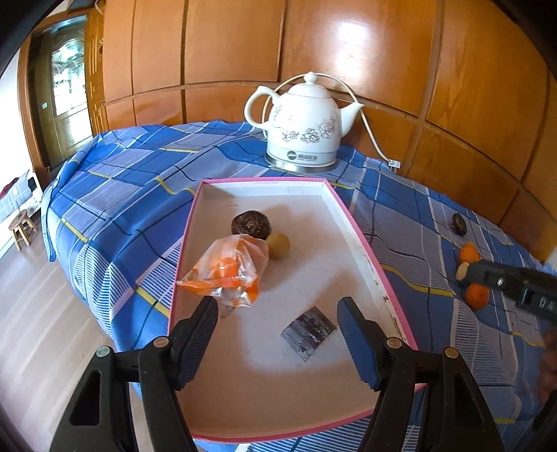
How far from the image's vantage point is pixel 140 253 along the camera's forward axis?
0.205 m

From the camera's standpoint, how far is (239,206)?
29.5 centimetres

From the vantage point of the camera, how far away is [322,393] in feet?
0.436

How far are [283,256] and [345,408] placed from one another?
163mm

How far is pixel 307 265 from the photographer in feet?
0.742

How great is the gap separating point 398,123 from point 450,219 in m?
0.265

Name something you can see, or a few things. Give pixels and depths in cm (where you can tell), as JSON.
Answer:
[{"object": "dark wrinkled fruit", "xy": [251, 223], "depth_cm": 23.2}, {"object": "pink-rimmed tray", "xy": [366, 239]}, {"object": "crinkled plastic bag", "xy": [229, 273], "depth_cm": 16.0}, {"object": "dark cut chunk", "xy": [309, 332], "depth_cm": 13.8}, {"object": "small yellow-green fruit", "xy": [278, 245], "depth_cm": 22.3}]

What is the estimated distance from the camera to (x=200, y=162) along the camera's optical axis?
1.226ft

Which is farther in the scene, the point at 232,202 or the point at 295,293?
the point at 232,202

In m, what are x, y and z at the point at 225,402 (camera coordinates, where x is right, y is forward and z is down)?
(-0.038, 0.123, 0.119)

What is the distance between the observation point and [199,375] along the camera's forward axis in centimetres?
13.6

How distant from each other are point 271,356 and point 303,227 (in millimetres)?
164

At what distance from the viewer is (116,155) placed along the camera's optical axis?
47.1 centimetres

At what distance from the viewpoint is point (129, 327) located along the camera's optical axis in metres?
0.160

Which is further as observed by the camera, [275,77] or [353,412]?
[275,77]

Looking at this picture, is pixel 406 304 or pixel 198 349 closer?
pixel 198 349

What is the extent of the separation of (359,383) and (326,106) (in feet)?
1.340

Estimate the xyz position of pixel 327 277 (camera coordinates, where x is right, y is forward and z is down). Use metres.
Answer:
(0.052, 0.216, 0.036)
